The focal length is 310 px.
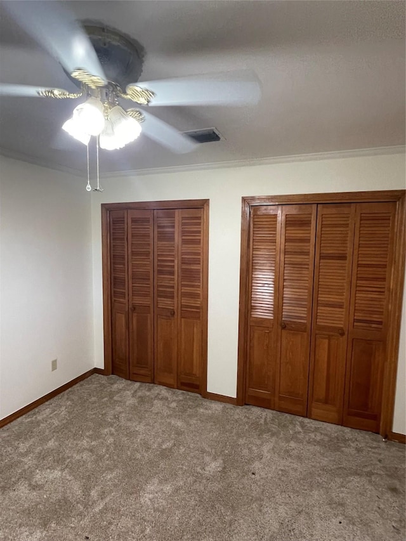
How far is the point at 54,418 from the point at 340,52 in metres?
3.28

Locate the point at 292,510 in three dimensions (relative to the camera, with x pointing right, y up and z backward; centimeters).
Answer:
(55, -147, -189)

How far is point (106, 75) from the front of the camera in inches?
44.8

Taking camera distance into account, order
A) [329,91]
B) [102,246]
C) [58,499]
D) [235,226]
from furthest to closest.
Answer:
[102,246]
[235,226]
[58,499]
[329,91]

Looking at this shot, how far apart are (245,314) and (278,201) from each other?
3.60 ft

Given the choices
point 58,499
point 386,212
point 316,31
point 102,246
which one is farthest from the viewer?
point 102,246

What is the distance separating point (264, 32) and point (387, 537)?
254 cm

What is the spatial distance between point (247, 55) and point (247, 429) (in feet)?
8.75

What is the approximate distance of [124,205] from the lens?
339cm

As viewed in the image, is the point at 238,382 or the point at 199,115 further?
the point at 238,382

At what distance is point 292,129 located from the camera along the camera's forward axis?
1.97 metres

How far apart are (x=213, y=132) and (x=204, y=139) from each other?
0.15 meters

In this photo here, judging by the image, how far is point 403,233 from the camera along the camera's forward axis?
242cm

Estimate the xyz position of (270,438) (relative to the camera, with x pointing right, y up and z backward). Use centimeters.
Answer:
(56, -140, -257)

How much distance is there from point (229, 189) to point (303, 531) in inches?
101

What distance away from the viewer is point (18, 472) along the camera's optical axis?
7.04 feet

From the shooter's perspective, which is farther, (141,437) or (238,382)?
(238,382)

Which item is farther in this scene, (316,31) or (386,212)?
(386,212)

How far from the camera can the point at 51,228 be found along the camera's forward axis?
121 inches

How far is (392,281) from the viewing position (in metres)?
2.49

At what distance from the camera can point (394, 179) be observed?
242 cm

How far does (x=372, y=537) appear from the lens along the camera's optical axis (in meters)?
1.73

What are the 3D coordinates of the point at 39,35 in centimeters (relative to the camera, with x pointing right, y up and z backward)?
(-56, 81, -106)
